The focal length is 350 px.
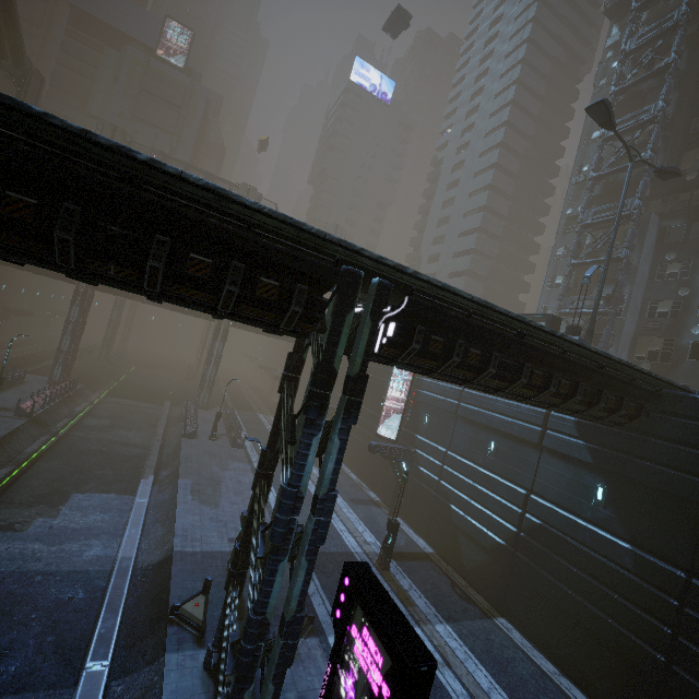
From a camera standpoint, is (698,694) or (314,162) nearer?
(698,694)

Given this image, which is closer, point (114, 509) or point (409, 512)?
point (114, 509)

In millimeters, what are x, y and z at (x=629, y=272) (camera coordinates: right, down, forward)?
(22081, -6069, 27547)

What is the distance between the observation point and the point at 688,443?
1235 cm

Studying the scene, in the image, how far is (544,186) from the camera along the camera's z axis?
50875 millimetres

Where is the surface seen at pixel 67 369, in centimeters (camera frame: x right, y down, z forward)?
(-2855, 204, 3534)

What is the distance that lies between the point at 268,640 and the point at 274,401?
49.7 m

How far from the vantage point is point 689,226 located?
85.1ft

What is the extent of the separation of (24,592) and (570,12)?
265 feet

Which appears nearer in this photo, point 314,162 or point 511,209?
point 511,209

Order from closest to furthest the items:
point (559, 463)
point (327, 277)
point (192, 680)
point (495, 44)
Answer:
point (327, 277)
point (192, 680)
point (559, 463)
point (495, 44)

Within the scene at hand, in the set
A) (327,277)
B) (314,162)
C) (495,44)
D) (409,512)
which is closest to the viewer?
(327,277)

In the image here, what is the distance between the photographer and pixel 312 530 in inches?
331

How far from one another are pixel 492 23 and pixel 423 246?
122 ft

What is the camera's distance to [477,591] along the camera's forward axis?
1825 centimetres

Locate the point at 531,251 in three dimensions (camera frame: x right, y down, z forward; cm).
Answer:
(2673, -1437, 5138)

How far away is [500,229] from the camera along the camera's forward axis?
4812 centimetres

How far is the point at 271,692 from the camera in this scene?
830cm

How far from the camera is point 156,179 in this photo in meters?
6.13

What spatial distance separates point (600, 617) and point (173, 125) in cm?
7446

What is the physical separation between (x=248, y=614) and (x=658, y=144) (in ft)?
129

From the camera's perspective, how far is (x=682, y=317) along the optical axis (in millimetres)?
25000

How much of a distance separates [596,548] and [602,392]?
22.6 feet
